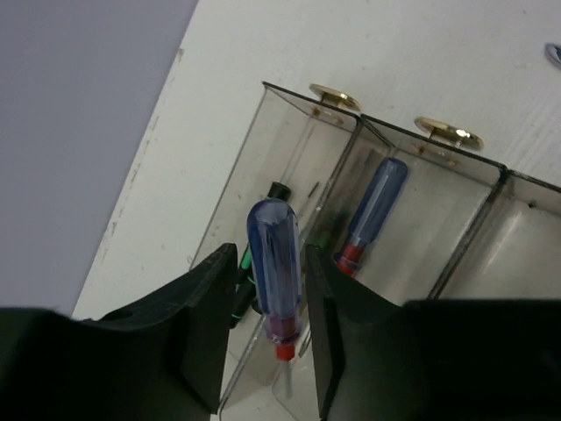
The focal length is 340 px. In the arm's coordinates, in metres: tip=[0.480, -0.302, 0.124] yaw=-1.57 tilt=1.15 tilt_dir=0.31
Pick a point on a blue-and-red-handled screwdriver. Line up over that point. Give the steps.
Blue-and-red-handled screwdriver: pixel (275, 263)
Going straight down, the gripper lands at: (362, 259)
Offset right in the picture ≈ 0.012 m (measured in the arm's xy plane; from this camera angle, the point appears left of the landing spot)
Offset up in the picture ≈ -0.005 m
Picture right, in the arm's axes = (cos(yaw), sin(yaw)) = (cos(-1.57), sin(-1.57)) = (0.001, -1.000)
Picture up, in the arm's axes = (-sin(yaw), cos(yaw)) = (1.000, 0.001)
Move = offset right * picture right + offset up * picture up = 0.012 * (0.001, -1.000) + (-0.005) * (1.000, 0.001) = (-0.005, -0.012) m
Goal = tip + move = (0.480, -0.302) + (-0.005, -0.012) = (0.475, -0.314) m
Distance to move = sqrt((-0.005)^2 + (-0.012)^2) = 0.013 m
Lined up to begin with (within 0.02 m)? 0.013 < 0.02, so yes
